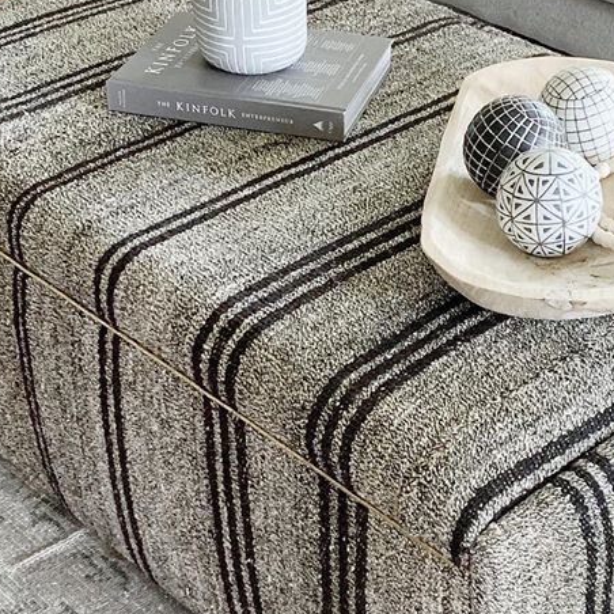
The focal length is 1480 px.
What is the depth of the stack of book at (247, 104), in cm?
163.3
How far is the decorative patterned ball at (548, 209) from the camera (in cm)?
132.8
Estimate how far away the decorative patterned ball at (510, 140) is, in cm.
140.4
